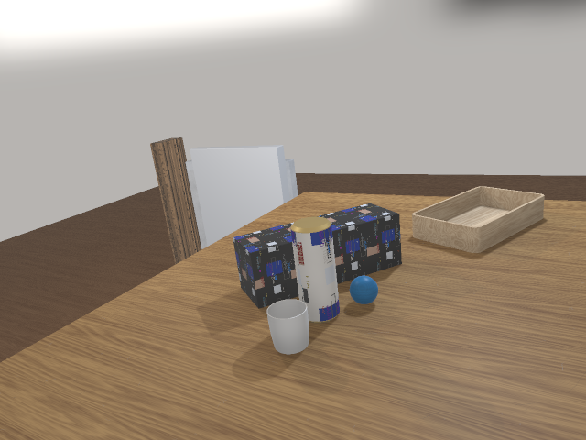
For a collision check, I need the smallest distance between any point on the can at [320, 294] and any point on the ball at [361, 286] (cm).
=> 2
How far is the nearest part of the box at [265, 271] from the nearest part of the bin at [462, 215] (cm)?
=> 9
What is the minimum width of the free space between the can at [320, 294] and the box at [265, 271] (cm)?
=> 4
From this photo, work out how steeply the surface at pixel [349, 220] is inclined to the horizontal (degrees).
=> 0
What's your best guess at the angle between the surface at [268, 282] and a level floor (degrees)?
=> 90
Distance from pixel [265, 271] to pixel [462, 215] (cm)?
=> 48
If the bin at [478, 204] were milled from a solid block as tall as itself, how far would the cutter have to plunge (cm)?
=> 4
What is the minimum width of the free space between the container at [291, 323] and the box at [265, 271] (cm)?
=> 9
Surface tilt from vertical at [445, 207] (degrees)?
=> 1
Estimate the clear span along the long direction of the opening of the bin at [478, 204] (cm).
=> 22
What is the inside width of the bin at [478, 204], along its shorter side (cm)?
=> 13
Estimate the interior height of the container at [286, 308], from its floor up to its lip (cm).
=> 4
